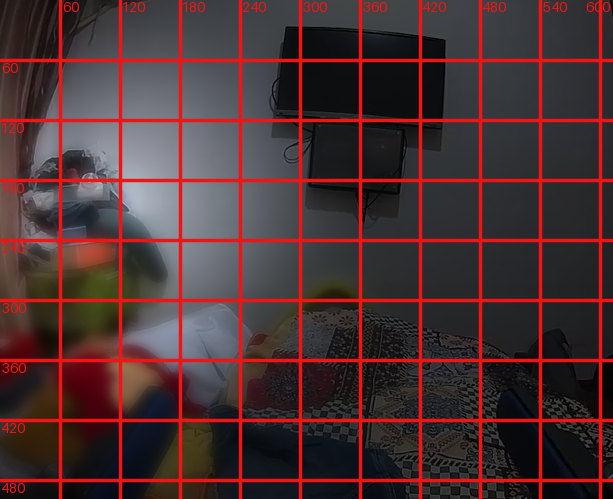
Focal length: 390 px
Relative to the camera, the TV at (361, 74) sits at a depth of 1.59 m.
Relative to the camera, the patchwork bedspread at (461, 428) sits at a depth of 0.57 m.
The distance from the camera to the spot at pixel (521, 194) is 1.63 m.
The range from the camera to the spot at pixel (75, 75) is 1.81 m.
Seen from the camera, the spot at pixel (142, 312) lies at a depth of 1.93 m.
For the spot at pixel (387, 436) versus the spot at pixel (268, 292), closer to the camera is the spot at pixel (387, 436).
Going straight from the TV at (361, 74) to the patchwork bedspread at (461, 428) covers 1.50 m.
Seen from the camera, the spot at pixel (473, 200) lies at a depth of 1.67 m.
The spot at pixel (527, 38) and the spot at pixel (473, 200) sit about 0.93 m from each other.
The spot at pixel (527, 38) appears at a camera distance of 1.51 m.
